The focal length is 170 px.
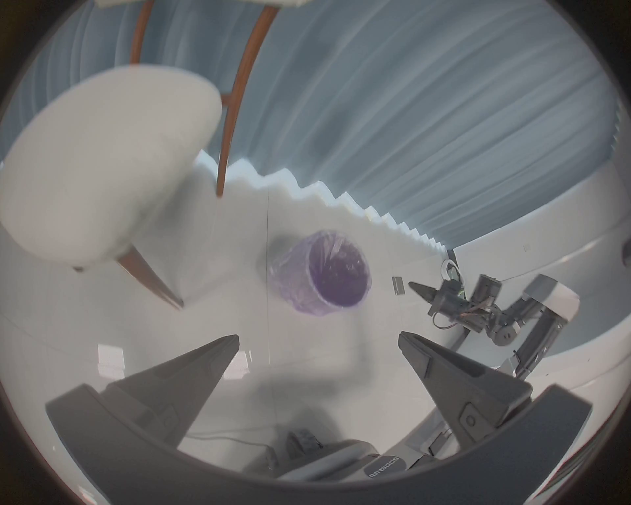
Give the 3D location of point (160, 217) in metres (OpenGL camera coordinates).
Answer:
(-0.511, 0.116, -0.438)

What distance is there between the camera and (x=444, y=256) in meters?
1.802

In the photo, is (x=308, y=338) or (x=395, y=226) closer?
(x=308, y=338)

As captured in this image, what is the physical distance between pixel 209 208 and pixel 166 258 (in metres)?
0.229

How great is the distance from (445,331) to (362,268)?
1.472m

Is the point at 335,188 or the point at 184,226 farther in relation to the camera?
the point at 335,188

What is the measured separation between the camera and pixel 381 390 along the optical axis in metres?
0.672

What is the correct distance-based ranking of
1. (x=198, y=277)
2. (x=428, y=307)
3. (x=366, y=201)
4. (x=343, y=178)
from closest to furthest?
(x=198, y=277)
(x=343, y=178)
(x=366, y=201)
(x=428, y=307)

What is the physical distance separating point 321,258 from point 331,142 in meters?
0.445

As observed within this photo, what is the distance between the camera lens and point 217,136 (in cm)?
48.0

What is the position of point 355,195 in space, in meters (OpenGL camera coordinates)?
(0.236, 0.339, -0.971)

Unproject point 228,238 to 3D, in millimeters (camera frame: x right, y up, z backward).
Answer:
(-302, 49, -556)

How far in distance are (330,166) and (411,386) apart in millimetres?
1357

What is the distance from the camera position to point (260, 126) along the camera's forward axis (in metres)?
0.530

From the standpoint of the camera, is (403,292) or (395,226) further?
(395,226)

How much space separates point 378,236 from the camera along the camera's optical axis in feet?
3.502

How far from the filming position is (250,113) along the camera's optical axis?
17.70 inches

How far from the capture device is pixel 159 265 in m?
0.401

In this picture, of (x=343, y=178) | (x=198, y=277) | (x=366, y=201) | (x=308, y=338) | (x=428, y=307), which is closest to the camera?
(x=198, y=277)

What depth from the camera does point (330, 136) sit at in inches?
22.25

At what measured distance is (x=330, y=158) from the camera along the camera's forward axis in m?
0.617

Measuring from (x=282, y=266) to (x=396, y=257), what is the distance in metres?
0.918

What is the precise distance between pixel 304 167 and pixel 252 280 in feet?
1.723
